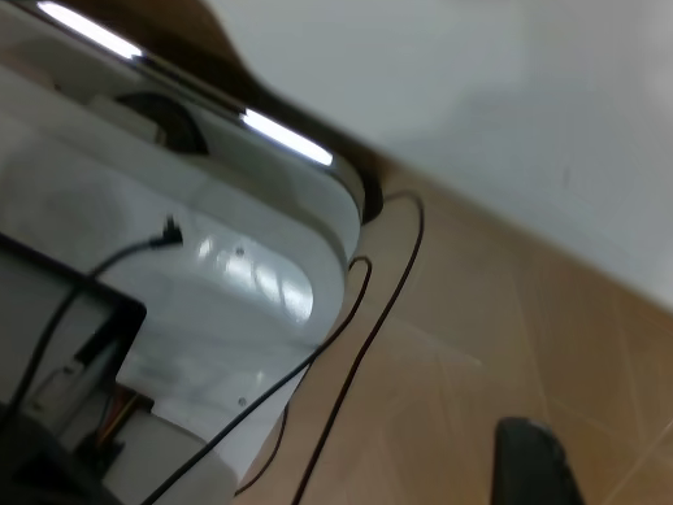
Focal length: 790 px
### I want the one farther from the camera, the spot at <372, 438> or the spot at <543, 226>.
the spot at <372, 438>

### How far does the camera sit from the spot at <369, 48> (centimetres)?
roughly 37 centimeters

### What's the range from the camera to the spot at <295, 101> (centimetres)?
roughly 39 centimeters

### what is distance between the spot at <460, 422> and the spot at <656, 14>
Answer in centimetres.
roughly 65 centimeters

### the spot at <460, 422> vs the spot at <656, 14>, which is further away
the spot at <460, 422>

